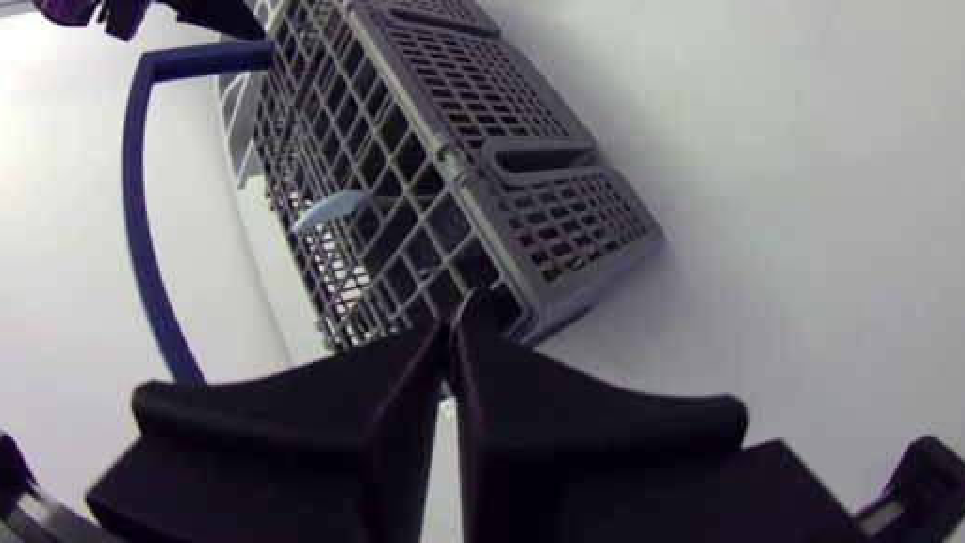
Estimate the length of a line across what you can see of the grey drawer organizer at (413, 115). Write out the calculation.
True size ≈ 17.3 cm
Opposite edges: (296, 259), (530, 66)
Size in the image = √((530 - 296)² + (259 - 66)²) = 303 px
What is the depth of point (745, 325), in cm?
17.5
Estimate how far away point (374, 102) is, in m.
0.17
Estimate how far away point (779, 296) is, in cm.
16.1
